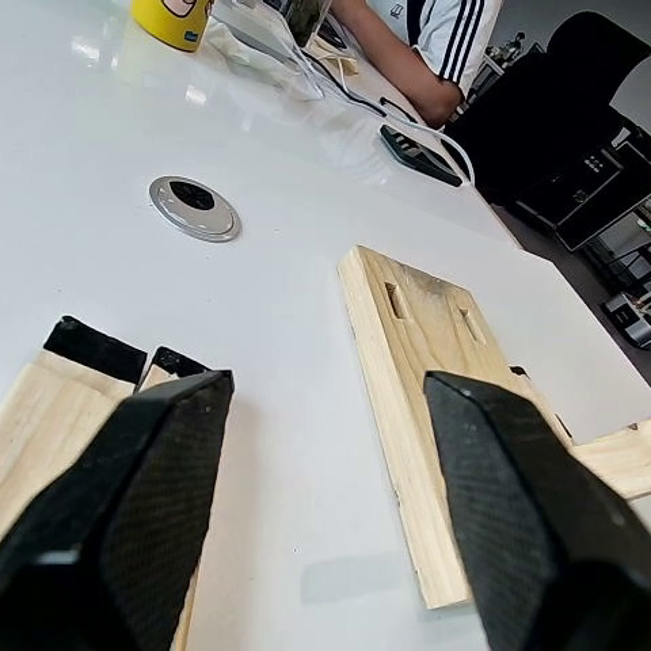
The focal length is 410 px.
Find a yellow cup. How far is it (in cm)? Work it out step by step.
Pixel: (174, 21)
Edges: (140, 25), (205, 25)
Apparent size = 205 - 140 = 65 px
Actual size ≈ 6.3 cm
Depth = focal length · actual size / apparent size = 410 · 6.3 / 65 = 39.7 cm
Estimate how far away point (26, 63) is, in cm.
27.3
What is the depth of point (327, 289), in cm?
30.0
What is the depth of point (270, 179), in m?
0.356
